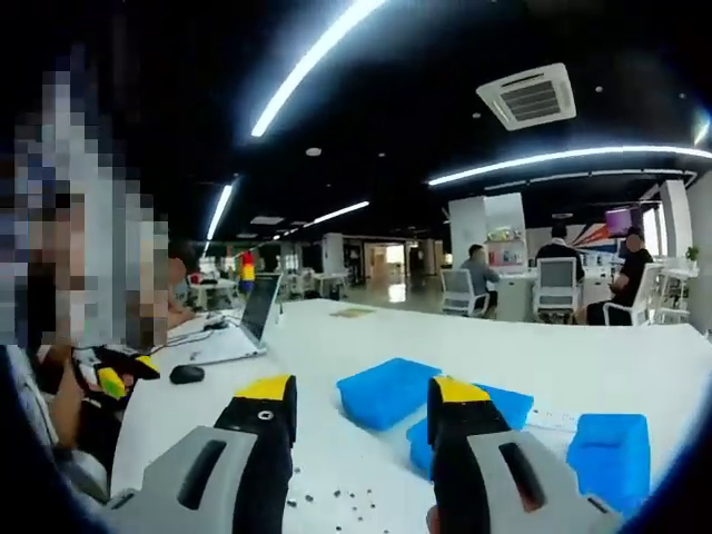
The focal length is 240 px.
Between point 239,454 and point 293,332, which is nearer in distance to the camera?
point 239,454

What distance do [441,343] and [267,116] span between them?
2.473 meters

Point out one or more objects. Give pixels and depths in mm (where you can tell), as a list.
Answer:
- blue bins (388,392)
- bench (334,334): 881 mm
- laptop (235,334): 814 mm

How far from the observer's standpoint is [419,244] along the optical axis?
4.713 metres

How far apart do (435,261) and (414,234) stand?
0.716 m

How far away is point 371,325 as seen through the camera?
1002mm

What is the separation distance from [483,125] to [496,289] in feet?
6.611

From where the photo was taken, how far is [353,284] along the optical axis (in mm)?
4985

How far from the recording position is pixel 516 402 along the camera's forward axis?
25.0 cm

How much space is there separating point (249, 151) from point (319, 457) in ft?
11.131

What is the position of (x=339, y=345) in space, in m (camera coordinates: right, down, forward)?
(-0.069, 0.253, 0.748)

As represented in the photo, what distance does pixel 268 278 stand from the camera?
767 millimetres

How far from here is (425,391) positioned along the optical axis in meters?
0.363

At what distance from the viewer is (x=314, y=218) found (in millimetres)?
5197

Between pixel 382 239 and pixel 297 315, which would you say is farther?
pixel 382 239

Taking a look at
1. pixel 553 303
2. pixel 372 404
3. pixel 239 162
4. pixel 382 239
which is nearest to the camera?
pixel 372 404

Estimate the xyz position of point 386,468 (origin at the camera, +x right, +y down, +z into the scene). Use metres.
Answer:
(0.033, 0.256, 0.219)

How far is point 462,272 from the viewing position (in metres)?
2.523
